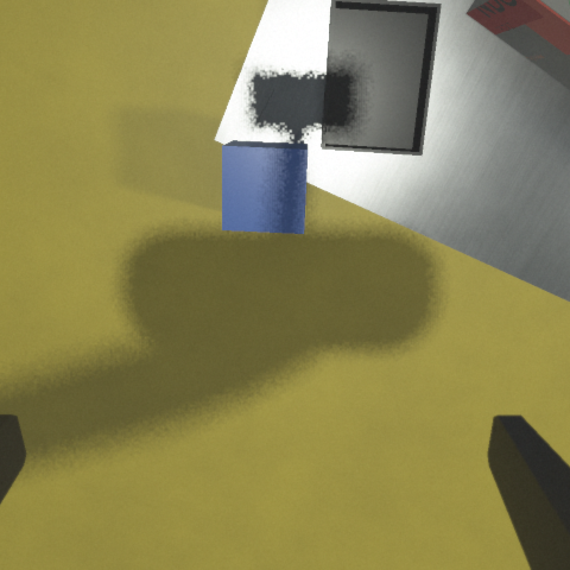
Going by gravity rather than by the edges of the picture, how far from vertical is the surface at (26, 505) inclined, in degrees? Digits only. 90
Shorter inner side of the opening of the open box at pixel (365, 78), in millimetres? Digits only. 46
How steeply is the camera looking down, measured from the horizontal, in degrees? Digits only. 72
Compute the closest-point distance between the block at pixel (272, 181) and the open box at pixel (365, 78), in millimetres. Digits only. 7
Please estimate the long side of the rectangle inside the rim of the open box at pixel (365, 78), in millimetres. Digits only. 64
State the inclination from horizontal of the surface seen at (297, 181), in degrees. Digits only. 0
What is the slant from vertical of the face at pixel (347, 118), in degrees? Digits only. 90
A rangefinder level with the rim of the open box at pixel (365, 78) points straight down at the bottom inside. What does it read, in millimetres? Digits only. 20
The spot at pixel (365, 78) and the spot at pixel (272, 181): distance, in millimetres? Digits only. 75
